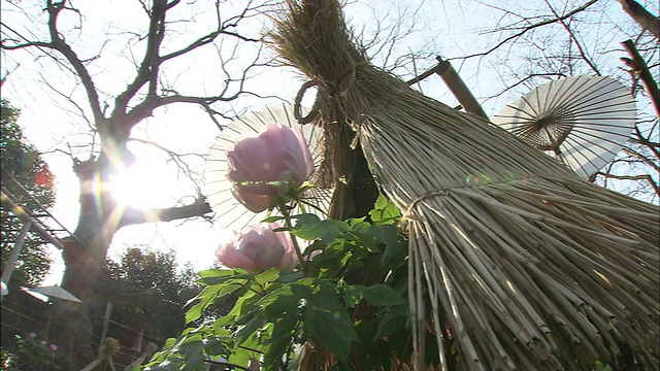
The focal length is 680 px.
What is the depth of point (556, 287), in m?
0.97
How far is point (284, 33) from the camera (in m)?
1.46
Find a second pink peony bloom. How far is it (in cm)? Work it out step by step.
Pixel: (268, 165)
Edges: (234, 195), (302, 136)
Span in pixels = √((302 − 234)² + (195 − 136)²) = 90 px
True span ≈ 15.7 cm
Distance = focal length × true span / span in pixels = 680 × 15.7 / 90 = 118.6 cm
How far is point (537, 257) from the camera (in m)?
1.01
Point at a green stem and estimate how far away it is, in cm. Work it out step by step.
Pixel: (292, 236)
Edges: (282, 206), (304, 270)
Span in pixels = √((304 − 282)² + (270 − 206)²) = 68 px
True span ≈ 12.0 cm
Distance = focal length × true span / span in pixels = 680 × 12.0 / 68 = 120.0 cm
